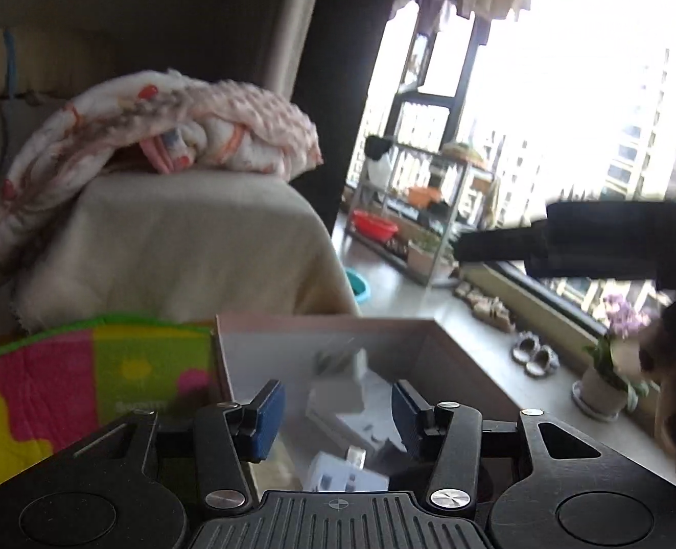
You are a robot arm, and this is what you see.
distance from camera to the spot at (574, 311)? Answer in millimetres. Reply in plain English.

In camera coordinates, the spot at (574, 311) has a depth of 1775 mm.

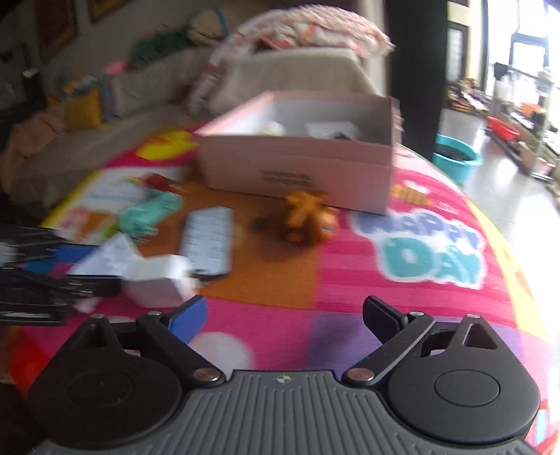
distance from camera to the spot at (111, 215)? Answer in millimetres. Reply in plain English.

In camera coordinates, the spot at (111, 215) has a depth of 279 mm.

